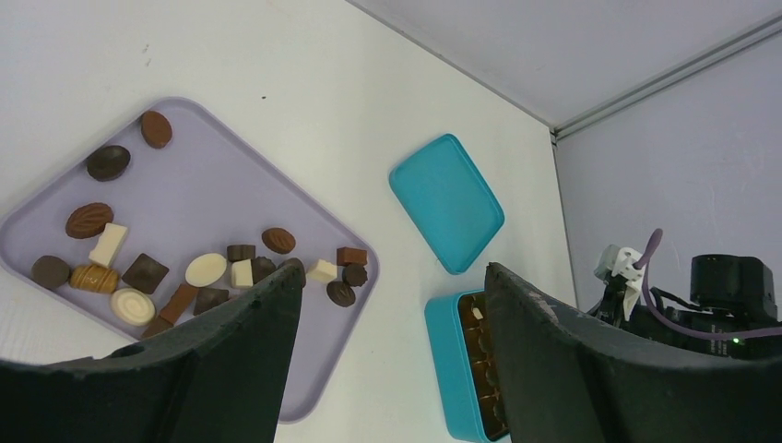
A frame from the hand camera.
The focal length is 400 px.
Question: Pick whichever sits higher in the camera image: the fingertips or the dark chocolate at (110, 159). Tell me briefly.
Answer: In the camera image, the dark chocolate at (110, 159) appears higher than the fingertips.

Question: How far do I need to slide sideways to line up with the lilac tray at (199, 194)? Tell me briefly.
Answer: It comes to 0.196 meters to the left.

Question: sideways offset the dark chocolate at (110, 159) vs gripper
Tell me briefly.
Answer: About 0.247 meters to the left.

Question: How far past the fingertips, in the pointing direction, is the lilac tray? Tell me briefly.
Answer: That'd be 0.197 meters.

